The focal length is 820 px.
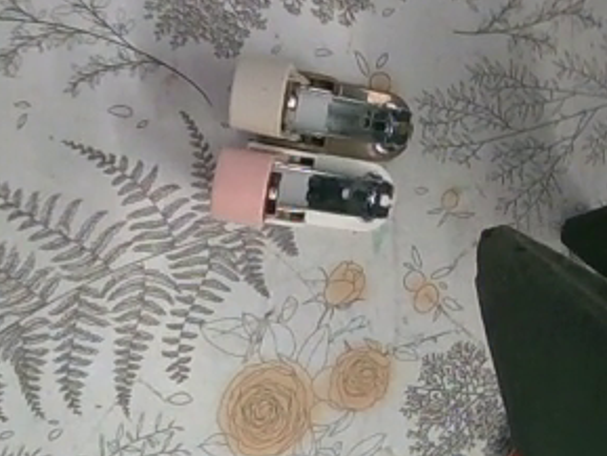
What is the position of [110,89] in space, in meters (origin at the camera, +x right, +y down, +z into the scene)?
(-0.068, -0.049, 0.280)

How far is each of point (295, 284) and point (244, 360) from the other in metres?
0.034

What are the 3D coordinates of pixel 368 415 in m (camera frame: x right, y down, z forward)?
(0.026, 0.075, 0.346)

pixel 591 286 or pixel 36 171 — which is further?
pixel 36 171

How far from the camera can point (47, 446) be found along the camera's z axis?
0.292 metres

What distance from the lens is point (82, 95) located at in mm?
276

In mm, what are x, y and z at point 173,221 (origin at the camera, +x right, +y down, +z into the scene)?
(-48, -3, 298)

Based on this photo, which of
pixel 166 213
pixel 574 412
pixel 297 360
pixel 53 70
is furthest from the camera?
pixel 297 360

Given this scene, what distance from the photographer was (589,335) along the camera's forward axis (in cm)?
10.6

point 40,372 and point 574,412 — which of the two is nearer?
point 574,412

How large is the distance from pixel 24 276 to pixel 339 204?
0.113 metres

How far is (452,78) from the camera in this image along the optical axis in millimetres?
337

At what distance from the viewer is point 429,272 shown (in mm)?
347

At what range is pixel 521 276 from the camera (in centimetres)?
13.0

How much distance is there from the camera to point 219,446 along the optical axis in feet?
1.049

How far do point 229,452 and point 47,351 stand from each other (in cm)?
8.2

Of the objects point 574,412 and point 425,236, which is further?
point 425,236

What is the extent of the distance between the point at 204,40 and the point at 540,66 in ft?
0.498

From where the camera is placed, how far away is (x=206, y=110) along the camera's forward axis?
0.295m

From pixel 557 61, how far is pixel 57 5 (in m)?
0.214

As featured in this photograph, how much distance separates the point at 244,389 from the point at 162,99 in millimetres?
115

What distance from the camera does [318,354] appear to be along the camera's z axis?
33.1cm

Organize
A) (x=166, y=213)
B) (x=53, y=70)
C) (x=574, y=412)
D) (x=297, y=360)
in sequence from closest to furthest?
(x=574, y=412) → (x=53, y=70) → (x=166, y=213) → (x=297, y=360)
